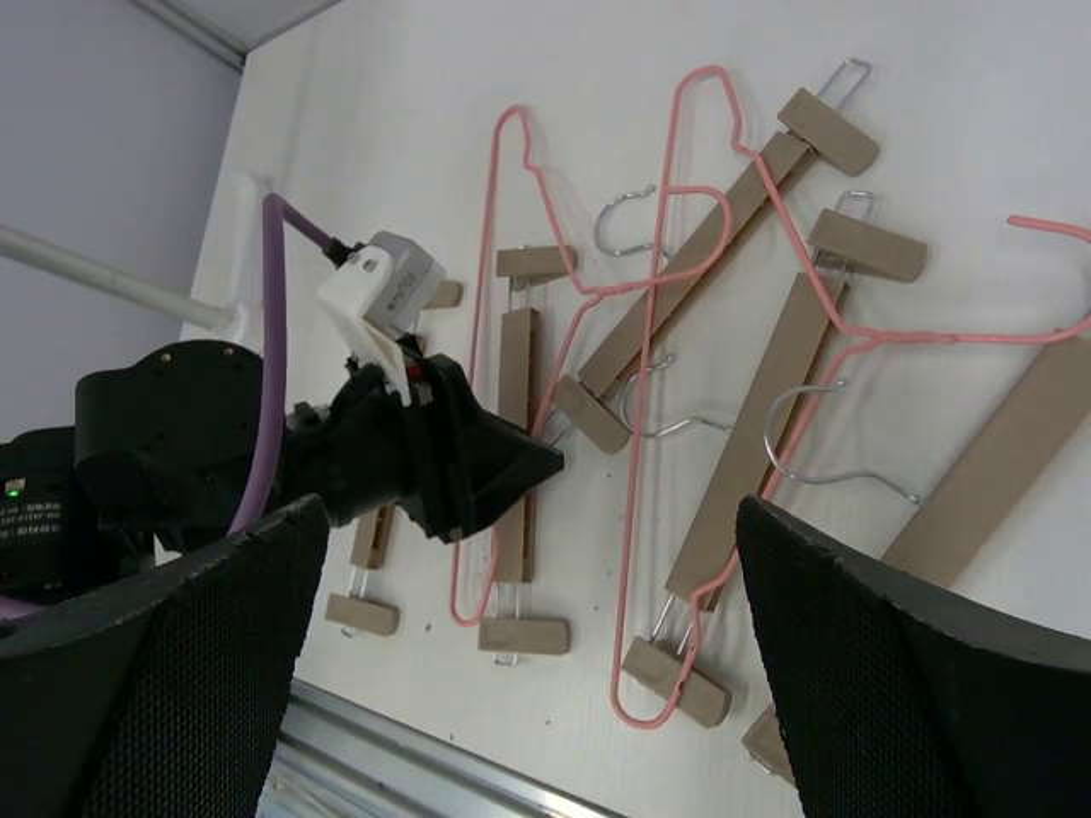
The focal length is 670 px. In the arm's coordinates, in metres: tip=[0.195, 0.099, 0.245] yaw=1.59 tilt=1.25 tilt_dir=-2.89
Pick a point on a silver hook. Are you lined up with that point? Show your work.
Silver hook: pixel (839, 384)
Spot straight below the gripper: (807, 571)
Offset right in the picture ≈ 0.032 m
Offset up in the picture ≈ 0.086 m
Picture right, in the arm's axes = (cos(yaw), sin(yaw)) = (cos(1.59), sin(1.59)) = (-0.019, 1.000)
Picture up, in the arm's axes = (-sin(yaw), cos(yaw)) = (-1.000, -0.019)
Move = offset right × picture right + offset up × picture up = 0.032 × (-0.019, 1.000) + 0.086 × (-1.000, -0.019) = (-0.087, 0.030) m
Target = tip + move = (0.195, 0.099) + (-0.087, 0.030) = (0.108, 0.129) m
Length of the move = √((-0.087)² + 0.030²) = 0.092 m
Lined up (within 0.02 m)? 0.092 ≥ 0.02, so no
